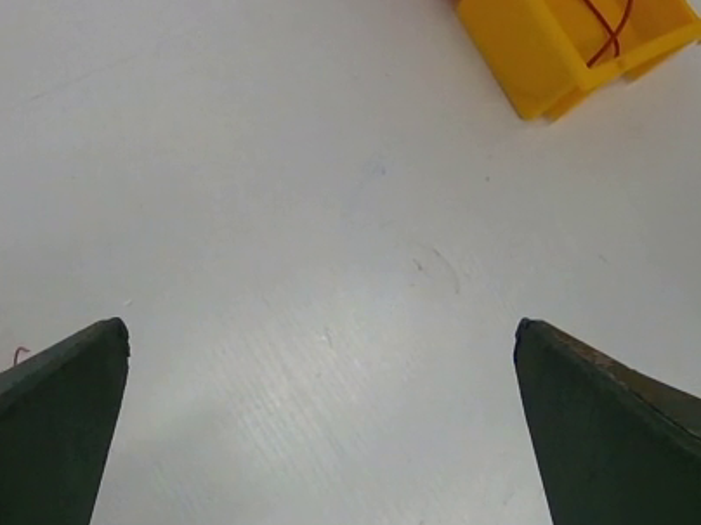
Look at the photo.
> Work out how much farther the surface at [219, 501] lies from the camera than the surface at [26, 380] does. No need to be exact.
approx. 278 mm
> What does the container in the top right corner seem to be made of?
It seems to be made of plastic.
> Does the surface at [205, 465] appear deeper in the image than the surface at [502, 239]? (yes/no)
no
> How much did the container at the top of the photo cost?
The photo can't show what the container cost, so I can't tell.
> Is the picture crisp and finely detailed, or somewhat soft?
The picture is somewhat soft, without much fine detail.
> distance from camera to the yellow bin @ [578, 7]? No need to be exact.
approx. 538 mm
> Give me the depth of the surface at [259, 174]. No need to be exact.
approx. 433 mm
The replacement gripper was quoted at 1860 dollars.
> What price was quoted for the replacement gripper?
1860 dollars
